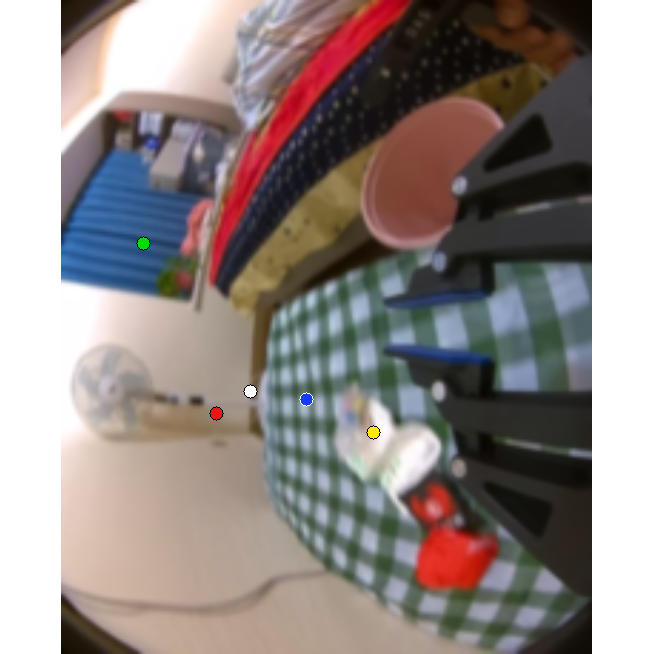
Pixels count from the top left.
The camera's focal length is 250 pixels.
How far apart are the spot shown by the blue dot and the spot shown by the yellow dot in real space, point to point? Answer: about 0.189 metres
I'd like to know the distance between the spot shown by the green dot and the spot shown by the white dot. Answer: about 1.679 metres
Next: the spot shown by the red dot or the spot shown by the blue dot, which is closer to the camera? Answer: the spot shown by the blue dot
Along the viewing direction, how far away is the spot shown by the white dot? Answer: about 1.475 metres
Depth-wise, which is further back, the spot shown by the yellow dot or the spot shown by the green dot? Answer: the spot shown by the green dot
